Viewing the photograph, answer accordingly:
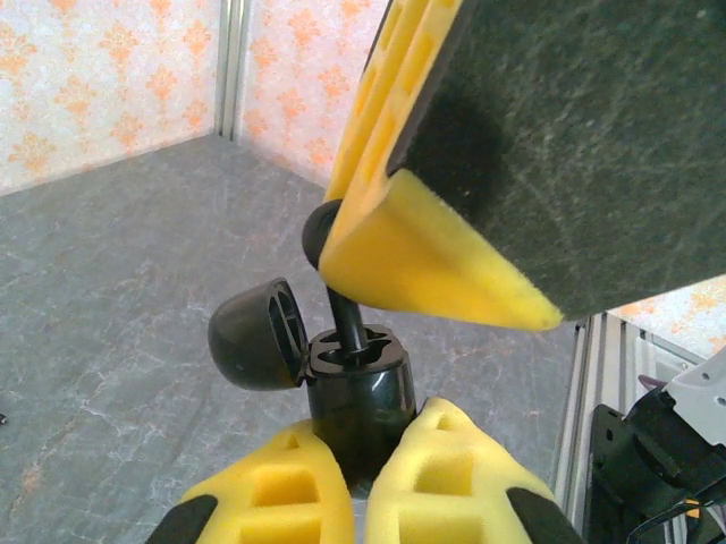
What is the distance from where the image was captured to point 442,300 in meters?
0.070

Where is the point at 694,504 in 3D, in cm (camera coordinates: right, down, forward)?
(27.9, 19.2, 36.7)

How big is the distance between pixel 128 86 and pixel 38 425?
50.6 centimetres

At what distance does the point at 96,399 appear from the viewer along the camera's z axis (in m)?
0.379

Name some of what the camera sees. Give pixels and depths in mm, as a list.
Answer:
- black charging case [361,391]: 80 mm

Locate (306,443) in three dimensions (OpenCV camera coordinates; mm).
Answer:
(-9, 31, 80)

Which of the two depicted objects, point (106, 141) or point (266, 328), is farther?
point (106, 141)

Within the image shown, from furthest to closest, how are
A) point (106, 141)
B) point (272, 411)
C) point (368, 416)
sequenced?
point (106, 141)
point (272, 411)
point (368, 416)

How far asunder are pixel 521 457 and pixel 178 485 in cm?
32.0

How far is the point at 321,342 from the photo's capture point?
97mm

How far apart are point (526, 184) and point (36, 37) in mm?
669

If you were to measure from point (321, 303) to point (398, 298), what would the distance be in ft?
1.545

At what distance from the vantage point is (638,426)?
1.222 feet

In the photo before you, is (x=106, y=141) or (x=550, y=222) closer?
(x=550, y=222)

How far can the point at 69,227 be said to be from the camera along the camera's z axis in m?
0.535

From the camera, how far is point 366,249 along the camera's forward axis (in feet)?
0.218

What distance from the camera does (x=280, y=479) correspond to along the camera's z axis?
0.236ft

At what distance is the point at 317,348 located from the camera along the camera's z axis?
0.094m
